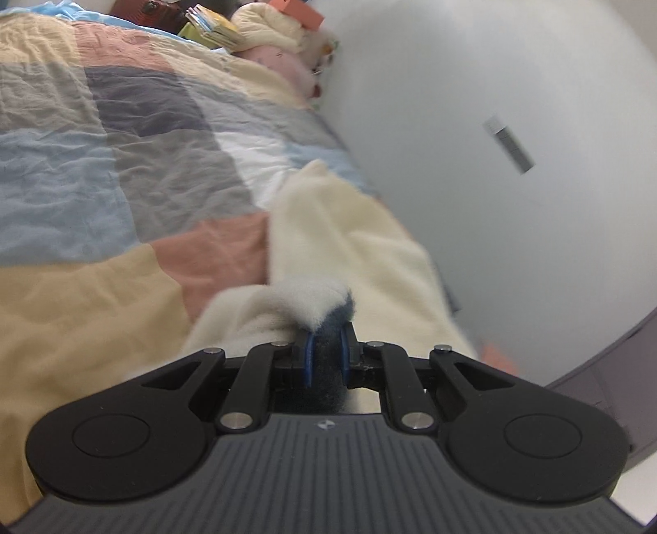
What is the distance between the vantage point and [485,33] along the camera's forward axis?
4.153 ft

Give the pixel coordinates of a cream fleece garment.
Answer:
(349, 242)

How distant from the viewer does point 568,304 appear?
1.426 m

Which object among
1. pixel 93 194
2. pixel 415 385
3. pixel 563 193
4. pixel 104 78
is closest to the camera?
pixel 415 385

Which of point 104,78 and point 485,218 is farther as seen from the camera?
point 485,218

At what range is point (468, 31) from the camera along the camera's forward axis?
1311mm

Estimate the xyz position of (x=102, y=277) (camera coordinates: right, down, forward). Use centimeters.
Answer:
(-18.2, 1.7, 19.5)

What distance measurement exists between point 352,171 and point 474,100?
1.164 m

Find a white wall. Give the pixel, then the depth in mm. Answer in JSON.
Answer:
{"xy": [492, 123], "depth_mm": 1415}

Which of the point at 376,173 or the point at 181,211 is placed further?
the point at 376,173

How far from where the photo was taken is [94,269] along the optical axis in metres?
0.193

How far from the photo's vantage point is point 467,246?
164.8 cm

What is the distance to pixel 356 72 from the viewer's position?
5.537 ft

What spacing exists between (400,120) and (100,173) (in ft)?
5.616

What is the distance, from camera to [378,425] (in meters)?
0.059

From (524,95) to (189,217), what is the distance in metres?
1.781

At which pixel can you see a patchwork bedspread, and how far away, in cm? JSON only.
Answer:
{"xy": [122, 173], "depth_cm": 25.9}

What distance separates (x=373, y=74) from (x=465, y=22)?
27.40 inches

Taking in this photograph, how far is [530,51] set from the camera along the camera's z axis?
117.8cm

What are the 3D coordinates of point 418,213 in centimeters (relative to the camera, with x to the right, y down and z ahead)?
(50.7, -25.2, 173.6)
